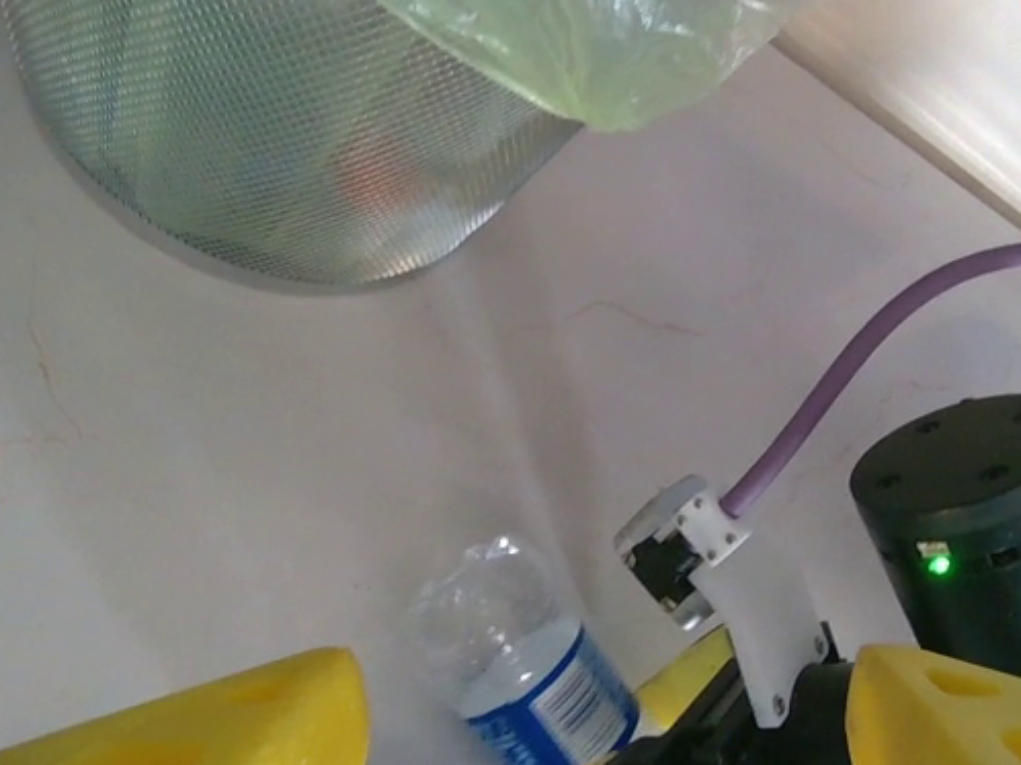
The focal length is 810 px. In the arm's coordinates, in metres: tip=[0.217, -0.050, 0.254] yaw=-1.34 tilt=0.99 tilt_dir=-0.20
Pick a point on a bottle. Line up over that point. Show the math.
Bottle: at (521, 671)
Going straight down, the gripper lands at: (238, 727)
Gap right in the picture ~ 0.085 m
Gap up in the picture ~ 0.019 m
Picture right, in the arm's axes = (cos(yaw), sin(yaw)) = (cos(-1.34), sin(-1.34)) = (0.229, -0.973)
Picture up, in the arm's axes = (-sin(yaw), cos(yaw)) = (0.973, 0.229)
Move = gap right * picture right + gap up * picture up = 0.085 * (0.229, -0.973) + 0.019 * (0.973, 0.229) = (0.038, -0.078) m
Goal = tip + move = (0.217, -0.050) + (0.038, -0.078) = (0.255, -0.128) m
Length of the move = sqrt(0.038**2 + (-0.078)**2) = 0.087 m
Lined up before the move (within 0.02 m)? 0.087 >= 0.02, so no
